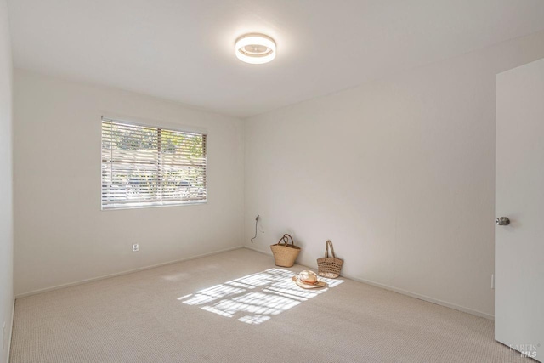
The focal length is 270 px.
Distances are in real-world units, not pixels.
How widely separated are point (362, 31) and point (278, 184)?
2737 millimetres

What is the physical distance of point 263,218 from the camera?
4875 mm

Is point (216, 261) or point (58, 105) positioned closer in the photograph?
point (58, 105)

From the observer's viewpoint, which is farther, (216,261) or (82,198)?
(216,261)

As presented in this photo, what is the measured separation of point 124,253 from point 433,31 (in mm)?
4297

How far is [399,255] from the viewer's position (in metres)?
3.10

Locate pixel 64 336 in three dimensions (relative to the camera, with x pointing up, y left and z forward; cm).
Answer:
(-126, 169, 221)

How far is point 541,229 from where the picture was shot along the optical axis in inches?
74.5

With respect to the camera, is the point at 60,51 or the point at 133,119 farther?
the point at 133,119

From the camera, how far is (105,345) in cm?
209

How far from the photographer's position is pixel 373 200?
3338 millimetres

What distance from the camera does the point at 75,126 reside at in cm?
333

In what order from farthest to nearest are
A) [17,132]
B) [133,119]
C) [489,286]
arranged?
1. [133,119]
2. [17,132]
3. [489,286]

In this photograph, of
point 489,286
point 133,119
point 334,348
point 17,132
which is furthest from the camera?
point 133,119

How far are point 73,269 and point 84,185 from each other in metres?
1.02

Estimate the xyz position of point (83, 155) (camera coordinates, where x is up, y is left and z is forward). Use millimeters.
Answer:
(328, 2347, 3395)

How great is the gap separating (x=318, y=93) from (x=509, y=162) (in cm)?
234

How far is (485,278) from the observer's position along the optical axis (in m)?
2.51

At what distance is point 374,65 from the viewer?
2.91m

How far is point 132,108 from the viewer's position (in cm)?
380

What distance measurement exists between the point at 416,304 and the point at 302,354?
1.50m

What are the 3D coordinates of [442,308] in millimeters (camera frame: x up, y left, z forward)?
(-1262, -1699, 2715)

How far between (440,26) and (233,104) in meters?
2.90
